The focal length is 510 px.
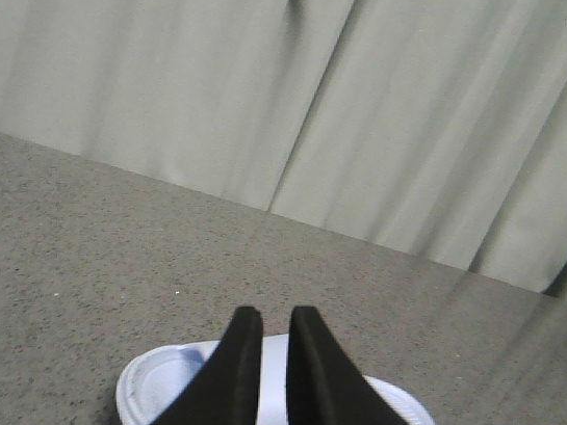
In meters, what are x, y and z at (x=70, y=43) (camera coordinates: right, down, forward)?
(-0.231, -0.184, 0.553)

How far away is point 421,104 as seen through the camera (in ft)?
2.409

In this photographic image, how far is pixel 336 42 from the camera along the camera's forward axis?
0.652 metres

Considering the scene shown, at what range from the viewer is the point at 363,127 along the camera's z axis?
2.308ft

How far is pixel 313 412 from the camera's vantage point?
0.261ft

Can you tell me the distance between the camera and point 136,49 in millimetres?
595

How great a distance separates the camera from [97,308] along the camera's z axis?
390mm

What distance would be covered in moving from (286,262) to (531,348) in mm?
355

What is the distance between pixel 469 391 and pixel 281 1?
0.475 meters

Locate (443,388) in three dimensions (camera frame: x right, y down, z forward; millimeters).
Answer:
(154, 169, 505)

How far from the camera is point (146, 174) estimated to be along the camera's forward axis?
655 mm

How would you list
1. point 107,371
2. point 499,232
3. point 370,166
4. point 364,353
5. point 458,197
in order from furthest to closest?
1. point 499,232
2. point 458,197
3. point 370,166
4. point 364,353
5. point 107,371

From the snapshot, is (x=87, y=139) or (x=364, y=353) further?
(x=87, y=139)

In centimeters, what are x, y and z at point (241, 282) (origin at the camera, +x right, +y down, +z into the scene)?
(-4.2, 7.0, 51.5)

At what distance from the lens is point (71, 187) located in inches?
21.17

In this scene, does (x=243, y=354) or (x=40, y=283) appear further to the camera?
(x=40, y=283)

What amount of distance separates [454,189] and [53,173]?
1.917 ft

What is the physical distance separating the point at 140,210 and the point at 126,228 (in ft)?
0.163

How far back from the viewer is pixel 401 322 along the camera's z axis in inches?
23.18

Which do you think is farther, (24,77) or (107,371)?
(24,77)

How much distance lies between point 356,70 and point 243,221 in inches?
9.59

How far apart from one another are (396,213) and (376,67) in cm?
23.3

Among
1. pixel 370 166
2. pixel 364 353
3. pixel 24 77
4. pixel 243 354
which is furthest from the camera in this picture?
pixel 370 166
